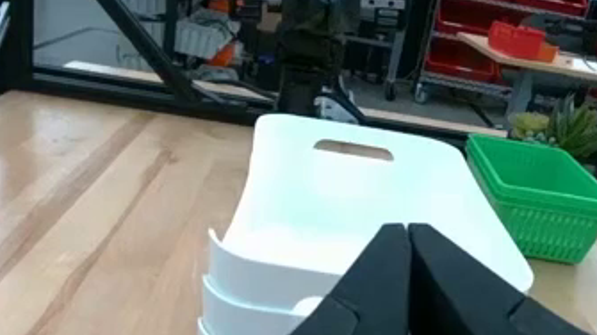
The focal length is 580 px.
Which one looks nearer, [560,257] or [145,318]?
[145,318]

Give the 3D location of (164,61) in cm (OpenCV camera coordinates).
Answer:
(-16.2, -13.1, 72.6)

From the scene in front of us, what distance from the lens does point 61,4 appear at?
388.2 cm

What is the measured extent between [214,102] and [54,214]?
305mm

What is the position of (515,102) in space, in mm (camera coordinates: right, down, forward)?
(1033, -308, 2661)

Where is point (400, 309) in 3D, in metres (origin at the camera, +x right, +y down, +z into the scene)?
(0.013, 0.017, 0.071)

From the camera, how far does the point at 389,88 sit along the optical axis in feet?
11.404

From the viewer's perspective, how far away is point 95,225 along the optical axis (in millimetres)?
464

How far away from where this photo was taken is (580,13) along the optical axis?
11.448ft

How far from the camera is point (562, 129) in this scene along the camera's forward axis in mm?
652

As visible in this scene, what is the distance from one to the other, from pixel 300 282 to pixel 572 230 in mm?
362

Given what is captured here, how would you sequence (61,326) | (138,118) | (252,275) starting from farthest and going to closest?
(138,118) → (61,326) → (252,275)

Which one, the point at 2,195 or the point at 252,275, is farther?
the point at 2,195

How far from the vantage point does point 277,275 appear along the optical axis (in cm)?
23.6

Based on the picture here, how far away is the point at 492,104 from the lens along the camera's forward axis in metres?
3.797

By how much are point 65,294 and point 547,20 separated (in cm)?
337.0

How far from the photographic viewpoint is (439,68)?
3.649 metres

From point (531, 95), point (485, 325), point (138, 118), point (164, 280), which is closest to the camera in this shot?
point (485, 325)

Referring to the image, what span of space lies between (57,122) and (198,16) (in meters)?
2.111

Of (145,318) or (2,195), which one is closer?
(145,318)

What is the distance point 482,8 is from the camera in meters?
3.530

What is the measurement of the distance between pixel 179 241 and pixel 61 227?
0.286 ft
